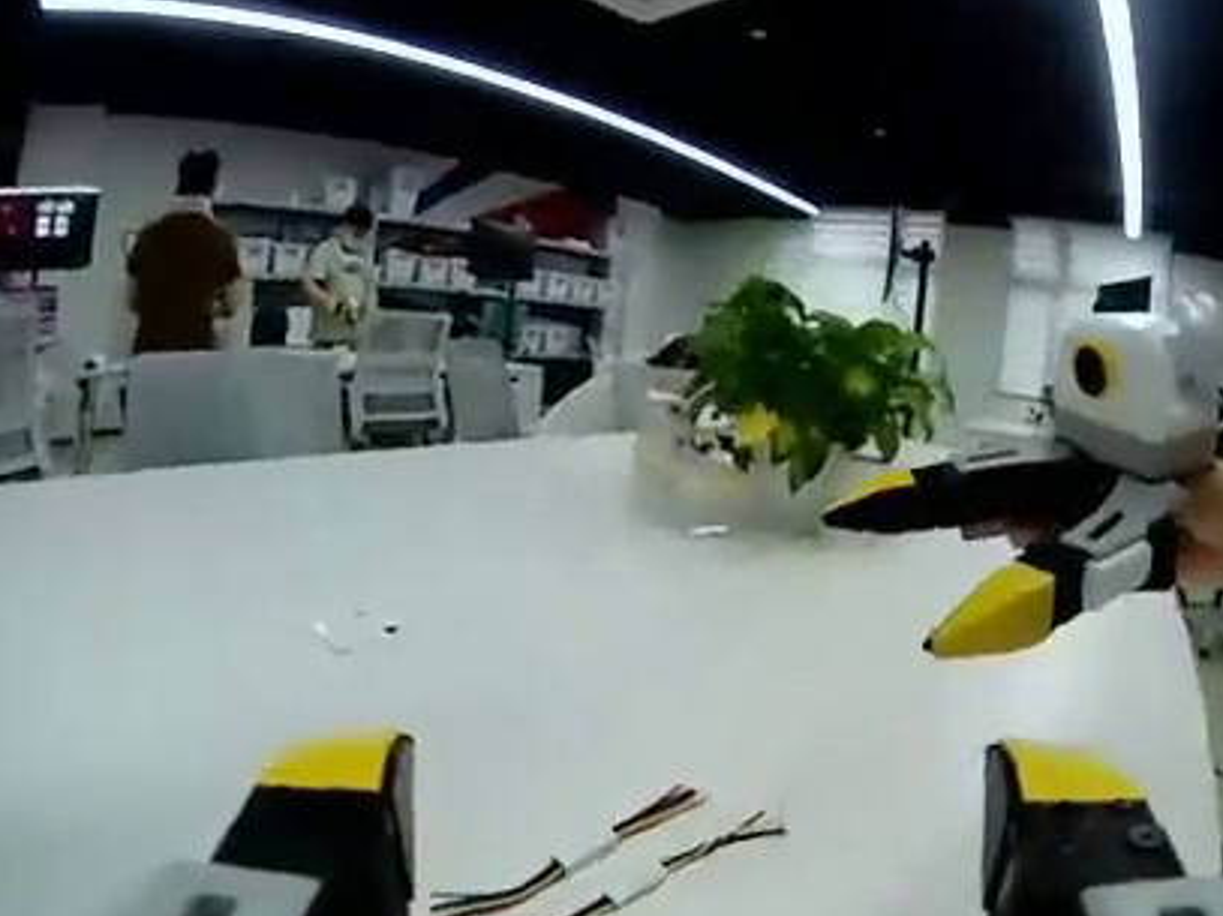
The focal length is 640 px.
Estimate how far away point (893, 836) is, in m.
0.29
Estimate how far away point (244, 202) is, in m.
3.69
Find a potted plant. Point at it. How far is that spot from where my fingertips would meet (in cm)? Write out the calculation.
Where the fingertips would meet: at (697, 697), depth ≈ 12.4 cm
Potted plant: at (800, 388), depth ≈ 77.8 cm
Forward = object depth − fingertip depth = 77.8 − 12.4 = 65.4 cm
Right of the fingertips ≈ 11.5 cm
Down from the fingertips ≈ -12.9 cm
Straight-line distance = √(forward² + right² + down²) = √(65.4² + 11.5² + (-12.9)²) = 67.6 cm
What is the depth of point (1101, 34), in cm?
208.5
